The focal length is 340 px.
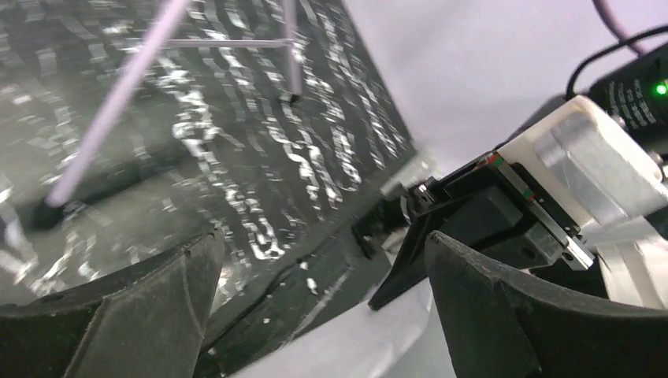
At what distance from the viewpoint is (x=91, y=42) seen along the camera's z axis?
0.37 m

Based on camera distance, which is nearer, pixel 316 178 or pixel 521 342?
pixel 521 342

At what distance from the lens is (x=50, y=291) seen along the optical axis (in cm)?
29.3

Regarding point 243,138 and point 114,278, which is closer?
point 114,278

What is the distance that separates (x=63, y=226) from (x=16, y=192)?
45 mm

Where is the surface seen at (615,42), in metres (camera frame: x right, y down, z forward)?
(0.487, -0.254, 0.569)

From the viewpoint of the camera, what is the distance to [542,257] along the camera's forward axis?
6.78 inches

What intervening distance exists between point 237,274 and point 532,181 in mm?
346

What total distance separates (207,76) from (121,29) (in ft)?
0.36

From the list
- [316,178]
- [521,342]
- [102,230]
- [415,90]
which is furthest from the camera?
[415,90]

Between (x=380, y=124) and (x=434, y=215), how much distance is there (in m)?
0.54

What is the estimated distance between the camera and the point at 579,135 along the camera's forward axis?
0.457 ft

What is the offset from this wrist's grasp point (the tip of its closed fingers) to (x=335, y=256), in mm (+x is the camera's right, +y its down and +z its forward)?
(15, 85, 399)

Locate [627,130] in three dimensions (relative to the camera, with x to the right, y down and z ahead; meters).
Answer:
(0.159, -0.033, 0.178)

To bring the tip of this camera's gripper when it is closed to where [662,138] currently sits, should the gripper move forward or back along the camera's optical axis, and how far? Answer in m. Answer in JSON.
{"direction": "forward", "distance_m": 0.019}

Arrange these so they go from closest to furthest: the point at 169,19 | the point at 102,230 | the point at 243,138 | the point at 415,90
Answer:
1. the point at 169,19
2. the point at 102,230
3. the point at 243,138
4. the point at 415,90

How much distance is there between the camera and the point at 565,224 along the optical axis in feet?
0.57

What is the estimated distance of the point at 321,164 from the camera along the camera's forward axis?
22.70 inches

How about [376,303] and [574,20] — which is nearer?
[376,303]

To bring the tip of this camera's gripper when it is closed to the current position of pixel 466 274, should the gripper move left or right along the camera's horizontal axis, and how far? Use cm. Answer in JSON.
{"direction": "right", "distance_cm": 4.4}

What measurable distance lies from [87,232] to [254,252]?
0.614 ft

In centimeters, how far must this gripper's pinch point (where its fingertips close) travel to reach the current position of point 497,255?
10.7

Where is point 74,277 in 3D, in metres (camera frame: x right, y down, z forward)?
(-0.231, 0.078, 0.307)

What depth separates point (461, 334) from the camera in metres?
0.11

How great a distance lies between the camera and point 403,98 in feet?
2.71

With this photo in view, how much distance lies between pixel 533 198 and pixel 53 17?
46.6 cm

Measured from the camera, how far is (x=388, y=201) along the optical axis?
652mm
